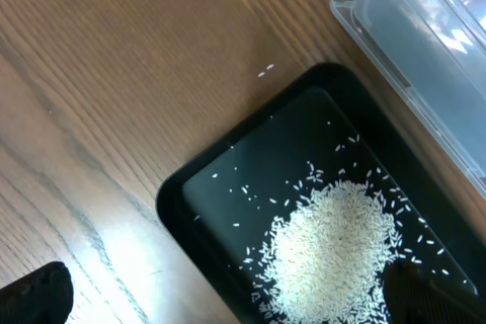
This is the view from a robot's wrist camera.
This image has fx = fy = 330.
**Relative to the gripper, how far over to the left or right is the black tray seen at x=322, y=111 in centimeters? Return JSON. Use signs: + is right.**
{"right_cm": 8.6}

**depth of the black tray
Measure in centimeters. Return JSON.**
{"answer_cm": 29.0}

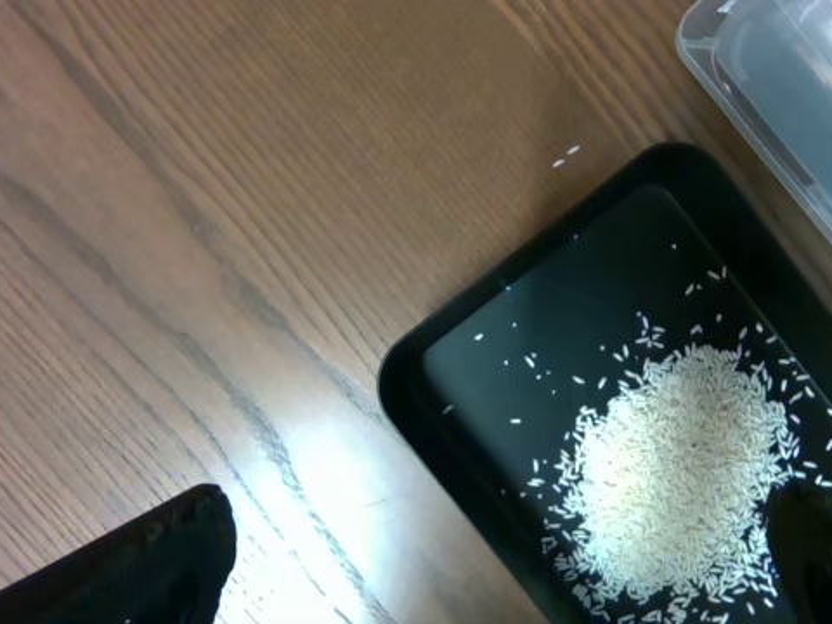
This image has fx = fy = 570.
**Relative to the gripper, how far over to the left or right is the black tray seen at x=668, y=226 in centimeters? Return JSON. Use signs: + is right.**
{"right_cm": 8.9}

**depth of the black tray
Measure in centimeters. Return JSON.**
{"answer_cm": 29.0}

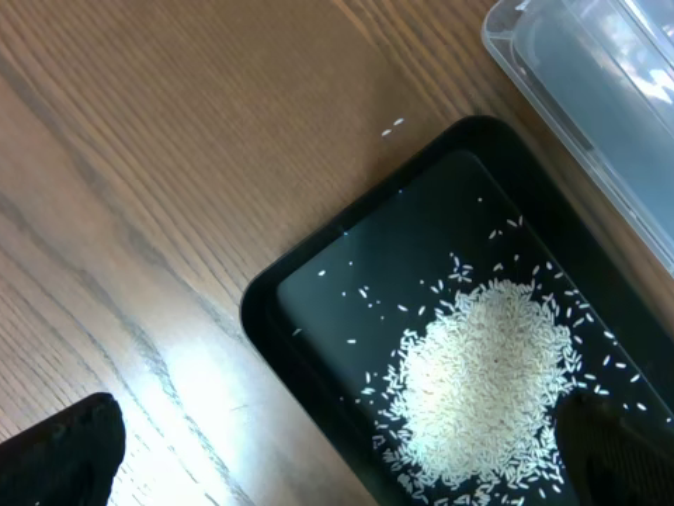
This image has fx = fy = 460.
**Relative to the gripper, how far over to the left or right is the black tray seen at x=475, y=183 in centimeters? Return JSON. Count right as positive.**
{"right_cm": 8.8}

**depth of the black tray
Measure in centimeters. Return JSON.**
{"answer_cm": 28.9}

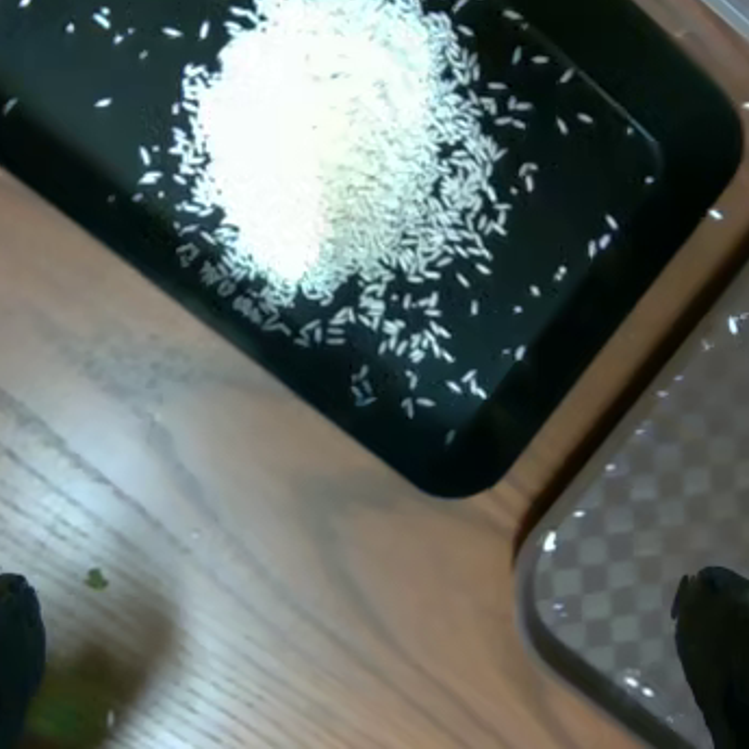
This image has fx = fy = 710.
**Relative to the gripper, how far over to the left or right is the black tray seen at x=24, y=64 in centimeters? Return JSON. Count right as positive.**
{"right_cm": -12.4}

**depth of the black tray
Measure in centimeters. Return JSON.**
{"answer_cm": 26.2}

